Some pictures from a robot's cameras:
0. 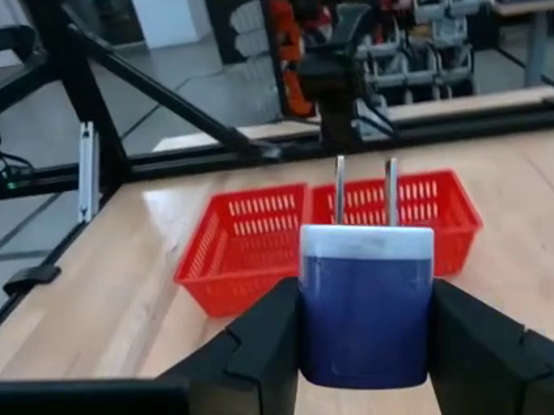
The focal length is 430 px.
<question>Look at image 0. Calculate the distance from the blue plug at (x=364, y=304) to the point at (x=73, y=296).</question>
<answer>~46.7 centimeters</answer>
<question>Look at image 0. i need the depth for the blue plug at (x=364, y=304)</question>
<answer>~8.5 centimeters</answer>
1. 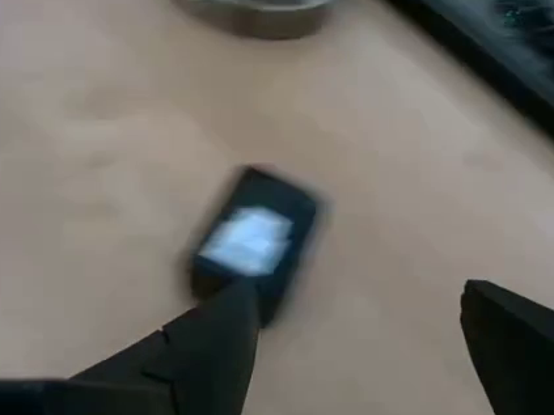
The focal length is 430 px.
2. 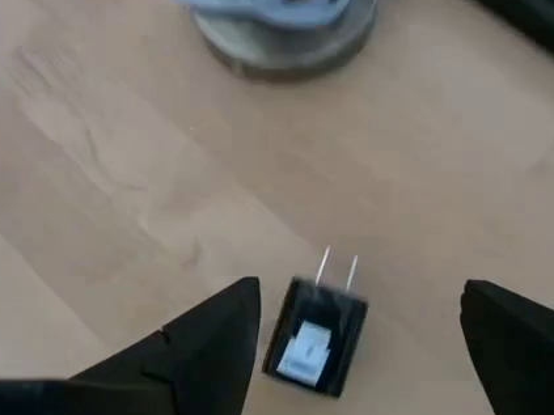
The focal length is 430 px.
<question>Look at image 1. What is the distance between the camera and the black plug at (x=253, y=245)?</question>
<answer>~12.7 centimeters</answer>
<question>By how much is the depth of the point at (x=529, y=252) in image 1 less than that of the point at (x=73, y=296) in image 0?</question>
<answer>29.3 centimeters</answer>
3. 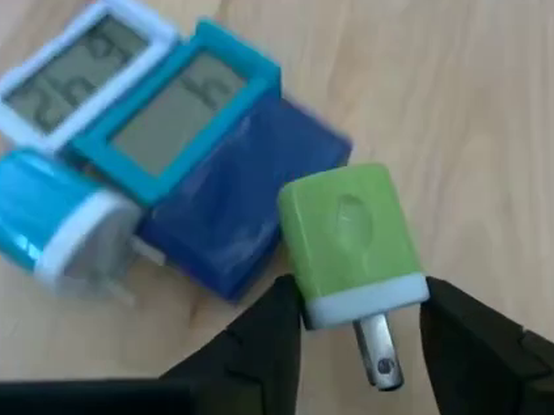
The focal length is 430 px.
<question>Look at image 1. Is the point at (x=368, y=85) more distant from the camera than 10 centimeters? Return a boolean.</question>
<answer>true</answer>
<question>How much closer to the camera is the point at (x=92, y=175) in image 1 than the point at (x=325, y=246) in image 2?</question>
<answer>3.1 centimeters</answer>
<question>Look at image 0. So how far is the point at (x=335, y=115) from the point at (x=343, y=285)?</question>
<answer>~56.2 centimeters</answer>
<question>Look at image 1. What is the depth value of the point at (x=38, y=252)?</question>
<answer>~14.1 centimeters</answer>
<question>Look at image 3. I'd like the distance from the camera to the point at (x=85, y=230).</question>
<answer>~11.6 centimeters</answer>
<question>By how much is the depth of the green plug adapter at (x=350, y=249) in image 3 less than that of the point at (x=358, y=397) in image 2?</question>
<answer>8.1 centimeters</answer>
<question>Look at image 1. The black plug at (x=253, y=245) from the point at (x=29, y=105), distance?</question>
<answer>~11.0 centimeters</answer>
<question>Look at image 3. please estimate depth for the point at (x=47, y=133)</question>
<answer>~13.9 centimeters</answer>
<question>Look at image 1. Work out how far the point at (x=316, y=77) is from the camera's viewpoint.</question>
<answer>~21.9 centimeters</answer>
